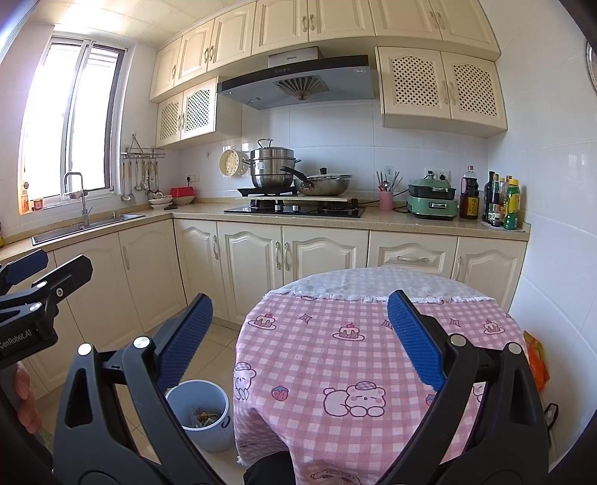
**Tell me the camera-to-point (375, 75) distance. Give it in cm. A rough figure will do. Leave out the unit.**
107

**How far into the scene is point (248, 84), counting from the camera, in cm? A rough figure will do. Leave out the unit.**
112

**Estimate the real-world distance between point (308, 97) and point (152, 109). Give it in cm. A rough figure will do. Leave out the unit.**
146

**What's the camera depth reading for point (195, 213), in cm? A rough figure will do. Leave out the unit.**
134

